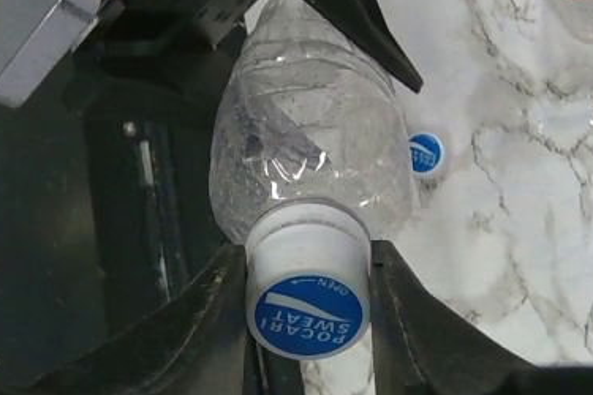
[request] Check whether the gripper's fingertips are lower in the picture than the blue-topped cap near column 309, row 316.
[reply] No.
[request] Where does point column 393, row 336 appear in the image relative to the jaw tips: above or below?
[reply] Below.
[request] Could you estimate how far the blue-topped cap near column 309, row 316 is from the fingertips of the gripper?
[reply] 0.022 metres.
